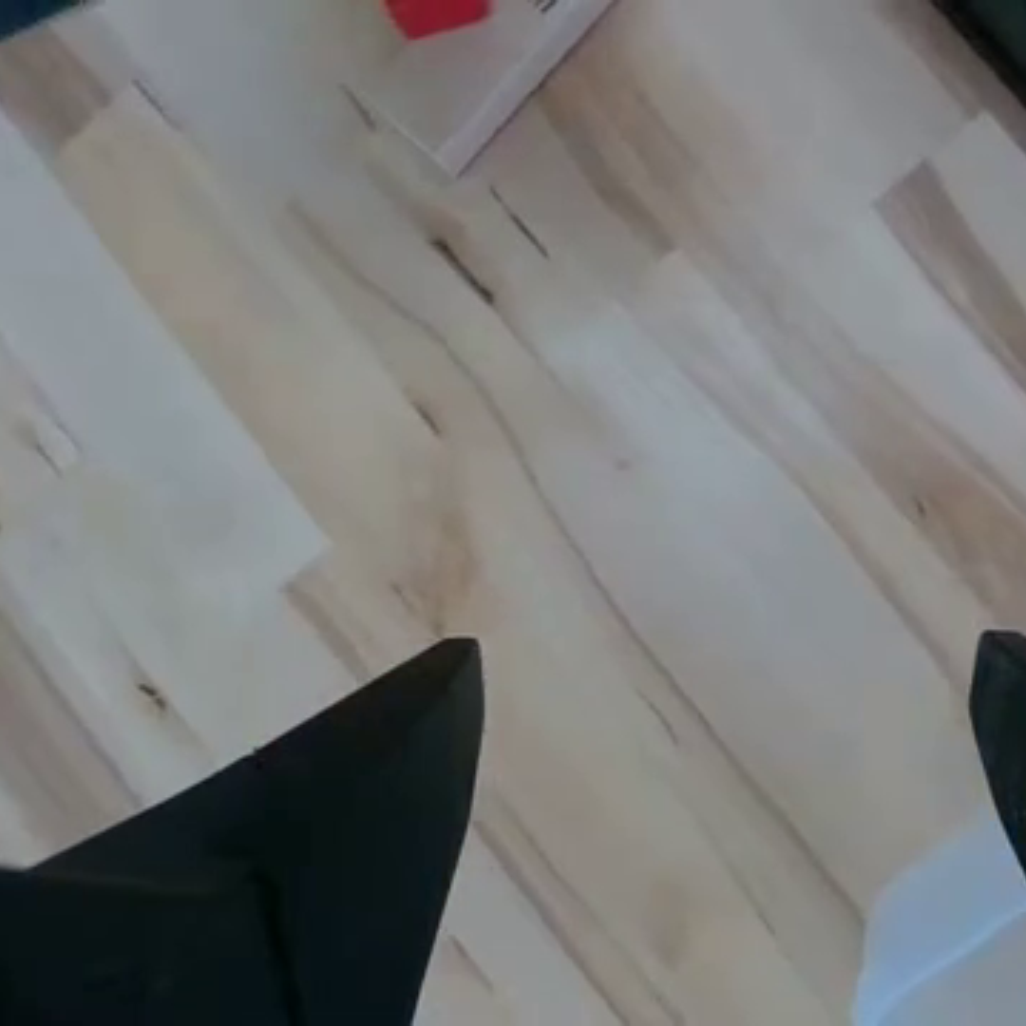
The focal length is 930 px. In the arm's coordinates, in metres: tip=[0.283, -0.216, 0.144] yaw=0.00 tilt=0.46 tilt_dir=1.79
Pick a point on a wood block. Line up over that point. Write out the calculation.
Wood block: at (463, 75)
Going straight down, the gripper lands at: (739, 633)
Offset right in the picture ≈ -0.077 m
Offset up in the picture ≈ 0.158 m
Picture right, in the arm's axes = (cos(yaw), sin(yaw)) = (cos(0.00), sin(0.00)) = (1.000, 0.000)
Picture up, in the arm's axes = (-sin(yaw), cos(yaw)) = (0.000, 1.000)
Move = offset right × picture right + offset up × picture up = -0.077 × (1.000, 0.000) + 0.158 × (0.000, 1.000) = (-0.077, 0.158) m
Goal = tip + move = (0.283, -0.216) + (-0.077, 0.158) = (0.206, -0.058) m
Distance to move = √((-0.077)² + 0.158²) = 0.176 m
Already lined up (within 0.02 m)? 0.176 ≥ 0.02, so no
